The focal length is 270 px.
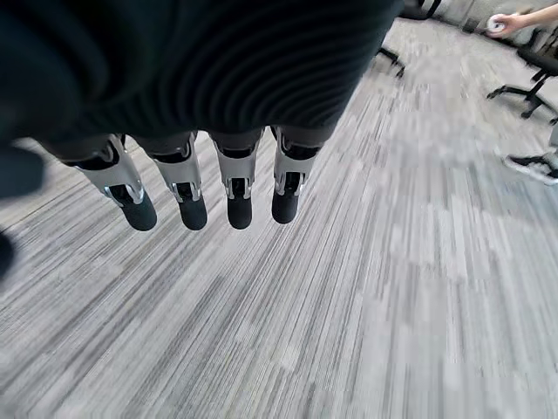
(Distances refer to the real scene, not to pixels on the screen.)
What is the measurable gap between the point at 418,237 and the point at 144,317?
763 millimetres

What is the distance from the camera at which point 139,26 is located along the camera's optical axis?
1.73 inches

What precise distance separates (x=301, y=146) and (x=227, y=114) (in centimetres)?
4.0

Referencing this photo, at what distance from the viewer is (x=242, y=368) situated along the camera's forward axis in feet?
1.686

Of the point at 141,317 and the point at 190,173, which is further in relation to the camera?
the point at 141,317

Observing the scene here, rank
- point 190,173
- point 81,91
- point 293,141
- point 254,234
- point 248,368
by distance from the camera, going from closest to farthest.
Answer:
point 81,91 < point 293,141 < point 190,173 < point 248,368 < point 254,234

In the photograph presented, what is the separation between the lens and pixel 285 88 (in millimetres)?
61

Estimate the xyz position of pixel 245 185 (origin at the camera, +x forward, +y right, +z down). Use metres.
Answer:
(0.143, -0.010, -0.019)

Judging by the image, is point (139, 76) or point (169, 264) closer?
point (139, 76)

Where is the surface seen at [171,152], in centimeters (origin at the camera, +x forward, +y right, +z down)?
(10.8, -3.7, -2.7)

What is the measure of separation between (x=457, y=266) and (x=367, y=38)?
909 mm

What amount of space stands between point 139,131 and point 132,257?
0.621m

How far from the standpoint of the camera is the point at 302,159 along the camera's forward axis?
11.1 centimetres

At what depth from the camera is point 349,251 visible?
0.749 metres

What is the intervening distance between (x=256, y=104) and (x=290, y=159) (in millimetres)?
50

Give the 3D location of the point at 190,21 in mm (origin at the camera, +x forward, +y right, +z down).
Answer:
(47, -13, -34)

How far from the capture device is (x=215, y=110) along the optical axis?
62mm

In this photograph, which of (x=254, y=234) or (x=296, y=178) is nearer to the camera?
(x=296, y=178)

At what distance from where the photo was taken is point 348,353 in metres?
0.568

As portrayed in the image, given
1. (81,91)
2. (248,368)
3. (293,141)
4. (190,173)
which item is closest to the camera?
(81,91)

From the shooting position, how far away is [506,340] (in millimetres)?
657

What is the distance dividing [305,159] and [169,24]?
73 mm

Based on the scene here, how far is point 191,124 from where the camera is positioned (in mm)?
65
